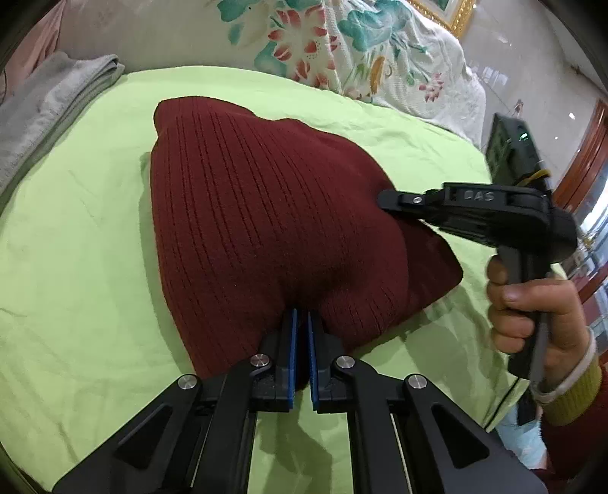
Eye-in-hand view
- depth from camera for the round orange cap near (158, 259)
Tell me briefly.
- I can't see the round orange cap here.
- How far is the spot at (257, 111) from me, looking through this camera? Tell me briefly.
- Around 0.317 meters.
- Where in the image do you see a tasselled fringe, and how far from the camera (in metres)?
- I can't find the tasselled fringe in this picture.
- Locate a dark red ribbed knit sweater and estimate the distance from the camera (metres).
- (251, 213), 0.110 meters
